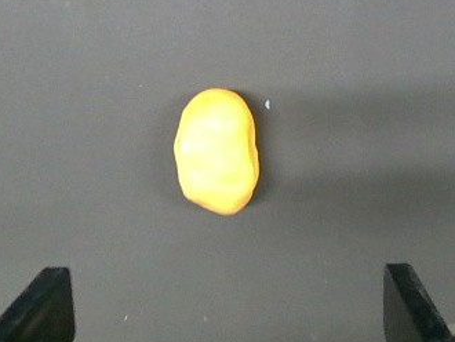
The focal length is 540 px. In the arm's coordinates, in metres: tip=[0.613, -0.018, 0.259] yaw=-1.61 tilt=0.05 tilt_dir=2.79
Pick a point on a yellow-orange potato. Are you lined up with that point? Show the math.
Yellow-orange potato: pixel (219, 152)
Going straight down, the gripper lands at: (254, 141)
Gap right in the picture ≈ -0.024 m
Gap up in the picture ≈ -0.005 m
Picture right, in the arm's axes = (cos(yaw), sin(yaw)) = (cos(-1.61), sin(-1.61)) = (-0.039, -0.999)
Picture up, in the arm's axes = (-sin(yaw), cos(yaw)) = (0.999, -0.039)
Move = gap right · picture right + gap up · picture up = -0.024 · (-0.039, -0.999) + (-0.005) · (0.999, -0.039) = (-0.004, 0.024) m
New position = tip + move = (0.613, -0.018) + (-0.004, 0.024) = (0.609, 0.006) m
Distance to move = √((-0.004)² + 0.024²) = 0.024 m
Lined up (within 0.02 m)? 0.024 ≥ 0.02, so no
